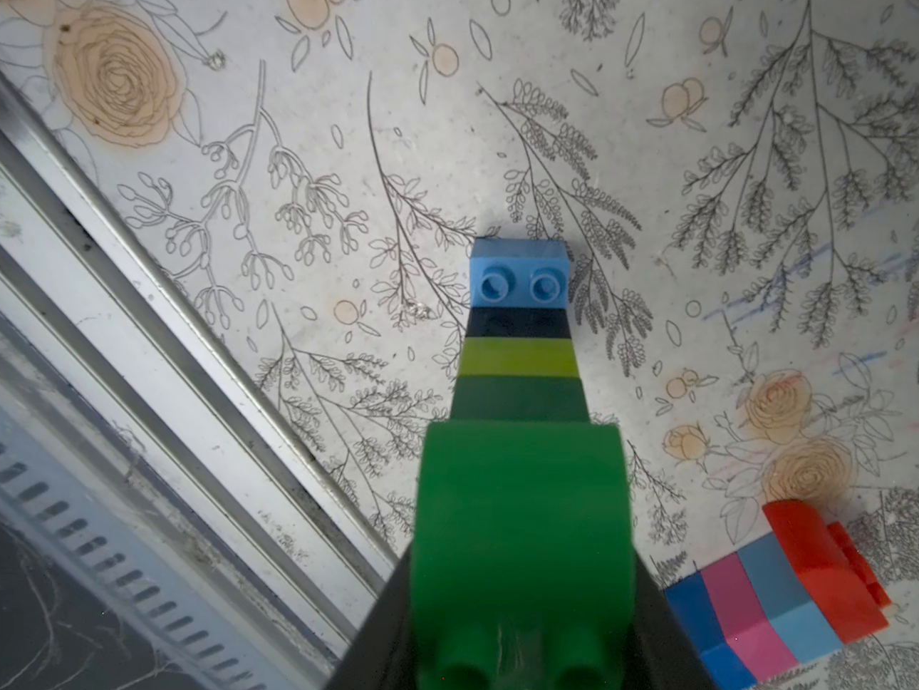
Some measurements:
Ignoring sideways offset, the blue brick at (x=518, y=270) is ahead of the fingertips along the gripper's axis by 7.5 cm.
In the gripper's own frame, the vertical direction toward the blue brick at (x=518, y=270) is up.
